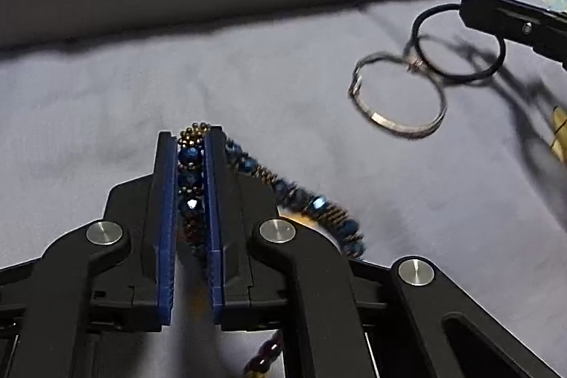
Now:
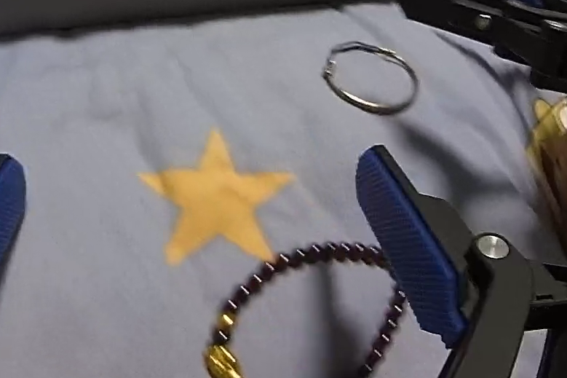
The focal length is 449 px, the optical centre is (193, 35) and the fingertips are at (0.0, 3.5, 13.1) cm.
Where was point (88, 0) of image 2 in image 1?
[95, 11]
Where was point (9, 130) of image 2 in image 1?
[12, 173]
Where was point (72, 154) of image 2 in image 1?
[83, 201]
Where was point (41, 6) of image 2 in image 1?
[43, 21]
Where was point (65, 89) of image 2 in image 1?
[72, 121]
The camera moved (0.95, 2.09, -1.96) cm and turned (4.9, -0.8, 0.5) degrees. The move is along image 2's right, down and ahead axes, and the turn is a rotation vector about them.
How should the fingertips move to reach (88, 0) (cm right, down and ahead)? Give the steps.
Match in image 1: (95, 11)
Lens distortion: small
Without the rotation = (95, 11) rotated by (-4.9, 0.8, -0.5) degrees = (102, 50)
Disparity in y = 50 - 0 = 50 px
Pixels from centre = 50 - 35 = 15 px
Depth = (focal length * move down - pixels from centre * move ahead) / disparity = (449 * 2.09 - 15 * (-1.96)) / 50 = (938.41 - (-29.4)) / 50 = 967.81 / 50 = 19.4 cm
Right of the camera = (x - centre x) * depth / focal length = (88 - 193) * 19.4 / 449 = -4.5 cm
Down from the camera = (y - centre y) * depth / focal length = (0 - 35) * 19.4 / 449 = -1.5 cm
From the fingertips = (right, down, depth) - fingertips = (-4.5, -1.5, 19.4) - (0.0, 3.5, 13.1) = (-4.5, -5.0, 6.3) cm
Would the fingertips close on that exact spot? no
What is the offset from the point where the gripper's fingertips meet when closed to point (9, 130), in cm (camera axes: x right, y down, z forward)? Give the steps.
Match in image 1: (12, 173)
Lens distortion: noticeable, but triangulation still works here
Without the rotation = (12, 173) rotated by (-4.9, 0.8, -0.5) degrees = (15, 217)
Disparity in y = 217 - 130 = 87 px
Pixels from centre = 217 - 35 = 182 px
Depth = (focal length * move down - pixels from centre * move ahead) / disparity = (449 * 2.09 - 182 * (-1.96)) / 87 = (938.41 - (-356.72)) / 87 = 1295.13 / 87 = 14.9 cm
Right of the camera: about -6.6 cm
Down from the camera: about 3.4 cm
From the fingertips = (right, down, depth) - fingertips = (-6.6, 3.4, 14.9) - (0.0, 3.5, 13.1) = (-6.6, -0.1, 1.8) cm
Would the fingertips close on that exact spot? no
